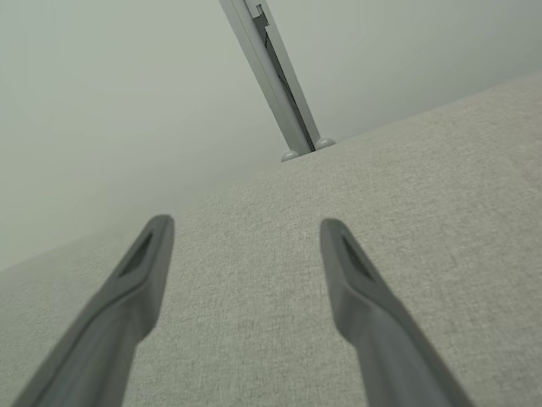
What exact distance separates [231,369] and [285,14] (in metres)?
0.55

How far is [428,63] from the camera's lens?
2.031 ft

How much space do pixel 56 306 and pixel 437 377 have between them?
40.4 cm

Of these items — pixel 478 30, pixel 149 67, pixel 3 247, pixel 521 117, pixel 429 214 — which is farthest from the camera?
pixel 3 247

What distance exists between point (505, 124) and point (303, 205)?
0.17m

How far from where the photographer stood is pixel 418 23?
0.59m

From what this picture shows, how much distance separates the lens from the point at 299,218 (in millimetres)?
314

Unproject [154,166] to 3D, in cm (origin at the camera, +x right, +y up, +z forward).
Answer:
(-24.6, 7.8, 77.5)

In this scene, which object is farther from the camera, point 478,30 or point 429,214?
point 478,30

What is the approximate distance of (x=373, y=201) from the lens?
0.29 m

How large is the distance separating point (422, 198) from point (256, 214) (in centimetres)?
14.5

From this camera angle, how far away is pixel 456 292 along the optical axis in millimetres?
201

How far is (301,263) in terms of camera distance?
265 millimetres

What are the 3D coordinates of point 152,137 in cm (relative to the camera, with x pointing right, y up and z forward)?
(-23.6, 13.3, 73.4)

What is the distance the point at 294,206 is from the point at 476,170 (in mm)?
141

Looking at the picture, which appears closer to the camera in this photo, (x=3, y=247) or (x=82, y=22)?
(x=82, y=22)

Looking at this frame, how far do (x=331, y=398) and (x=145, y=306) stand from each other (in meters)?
0.14

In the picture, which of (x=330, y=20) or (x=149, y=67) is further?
(x=149, y=67)

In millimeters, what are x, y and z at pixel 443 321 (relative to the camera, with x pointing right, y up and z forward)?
(87, -60, 191)

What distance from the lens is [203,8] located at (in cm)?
59.7

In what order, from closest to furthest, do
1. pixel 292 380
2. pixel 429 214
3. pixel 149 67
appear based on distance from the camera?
pixel 292 380 < pixel 429 214 < pixel 149 67

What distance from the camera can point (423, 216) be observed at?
25.5 cm

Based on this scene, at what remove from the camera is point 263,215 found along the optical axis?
341mm
